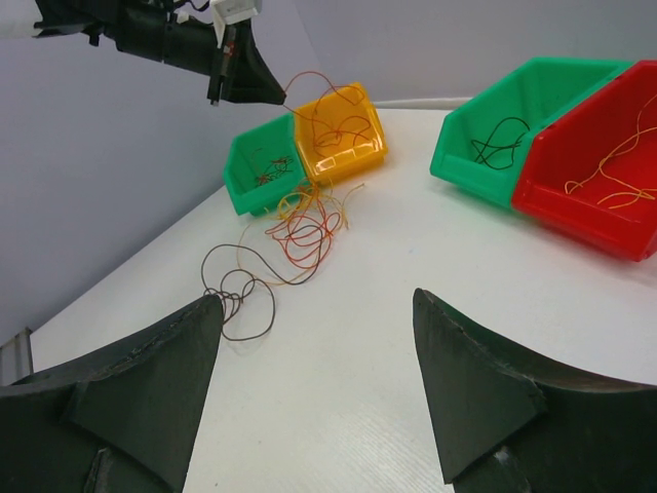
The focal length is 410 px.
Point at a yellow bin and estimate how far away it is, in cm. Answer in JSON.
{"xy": [339, 130], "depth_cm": 71.5}
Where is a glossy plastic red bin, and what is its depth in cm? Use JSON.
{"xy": [569, 149], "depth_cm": 37.4}
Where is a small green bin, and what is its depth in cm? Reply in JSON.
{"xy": [263, 169], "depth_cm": 72.8}
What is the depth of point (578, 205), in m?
0.33
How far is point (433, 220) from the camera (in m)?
0.46
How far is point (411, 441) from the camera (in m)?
0.29
